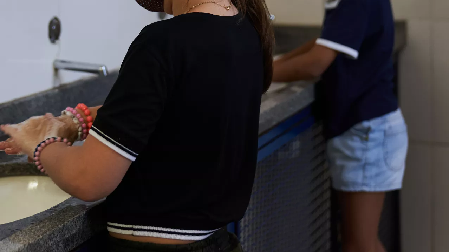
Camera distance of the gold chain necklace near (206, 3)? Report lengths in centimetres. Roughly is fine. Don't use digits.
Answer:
One hundred sixty-two centimetres
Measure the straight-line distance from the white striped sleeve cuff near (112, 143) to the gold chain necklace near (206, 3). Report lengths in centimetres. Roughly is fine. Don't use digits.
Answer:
Twenty-six centimetres
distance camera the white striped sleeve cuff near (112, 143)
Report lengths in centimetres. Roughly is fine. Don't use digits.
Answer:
One hundred fifty-three centimetres
